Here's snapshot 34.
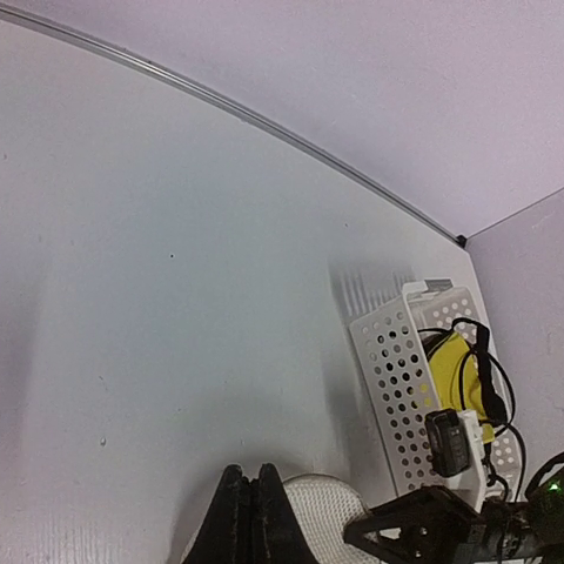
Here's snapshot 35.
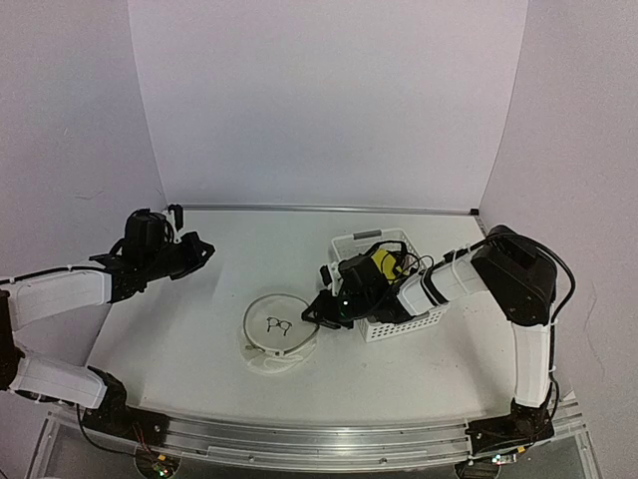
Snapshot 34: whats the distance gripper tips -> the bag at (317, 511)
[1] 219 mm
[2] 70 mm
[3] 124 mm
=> 1
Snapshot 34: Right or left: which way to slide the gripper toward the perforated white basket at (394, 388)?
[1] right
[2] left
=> 1
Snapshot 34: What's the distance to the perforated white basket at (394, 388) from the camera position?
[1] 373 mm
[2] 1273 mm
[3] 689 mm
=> 1
